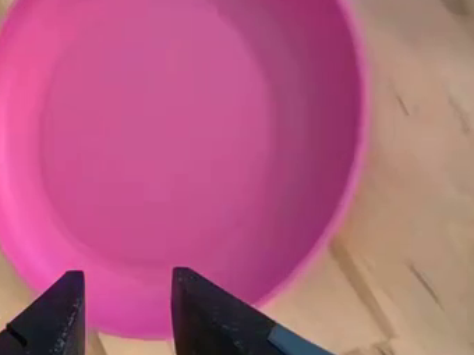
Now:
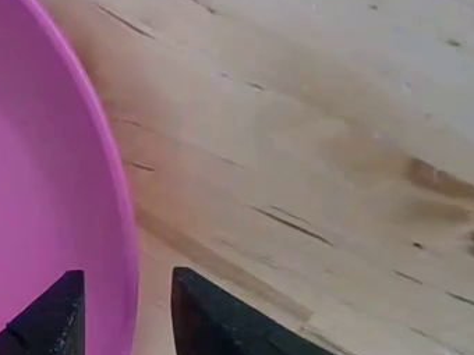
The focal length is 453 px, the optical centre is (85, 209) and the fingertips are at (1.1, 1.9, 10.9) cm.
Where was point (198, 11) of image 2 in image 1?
[455, 124]
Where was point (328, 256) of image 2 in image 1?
[429, 310]
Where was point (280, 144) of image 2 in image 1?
[451, 231]
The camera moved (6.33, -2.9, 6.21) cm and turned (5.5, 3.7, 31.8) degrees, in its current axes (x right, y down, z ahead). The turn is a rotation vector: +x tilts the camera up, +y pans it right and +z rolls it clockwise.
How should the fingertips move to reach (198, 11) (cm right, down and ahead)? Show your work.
Match in image 1: (455, 124)
Lens distortion: small
With the camera's turn undone = (455, 124) rotated by (-5.5, -3.7, -31.8) degrees = (319, 9)
Disparity in x = 319 - 198 = 121 px
Pixels from centre = 319 - 85 = 234 px
Depth = (focal length × move right - pixels from centre × move ahead) / disparity = (453 × 6.33 - 234 × 6.21) / 121 = (2867.49 - 1453.14) / 121 = 1414.35 / 121 = 11.7 cm
Right of the camera = (x - centre x) × depth / focal length = (198 - 85) × 11.7 / 453 = 2.9 cm
Down from the camera = (y - centre y) × depth / focal length = (11 - 209) × 11.7 / 453 = -5.1 cm
Offset = (right, down, depth) - fingertips = (2.9, -5.1, 11.7) - (1.1, 1.9, 10.9) = (1.8, -7.0, 0.8) cm
Would the fingertips close on that exact spot? no
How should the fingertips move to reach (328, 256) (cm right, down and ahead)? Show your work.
Match in image 1: (429, 310)
Lens distortion: small
With the camera's turn undone = (429, 310) rotated by (-5.5, -3.7, -31.8) degrees = (401, 166)
Disparity in y = 166 - 256 = -90 px
Pixels from centre = 166 - 209 = -43 px
Depth = (focal length × move down - pixels from centre × move ahead) / disparity = (453 × (-2.9) - (-43) × 6.21) / (-90) = (-1313.7 - (-267.03)) / (-90) = -1046.67 / (-90) = 11.6 cm
Right of the camera = (x - centre x) × depth / focal length = (328 - 85) × 11.6 / 453 = 6.2 cm
Down from the camera = (y - centre y) × depth / focal length = (256 - 209) × 11.6 / 453 = 1.2 cm
Offset = (right, down, depth) - fingertips = (6.2, 1.2, 11.6) - (1.1, 1.9, 10.9) = (5.1, -0.7, 0.7) cm
Would the fingertips close on that exact spot? no
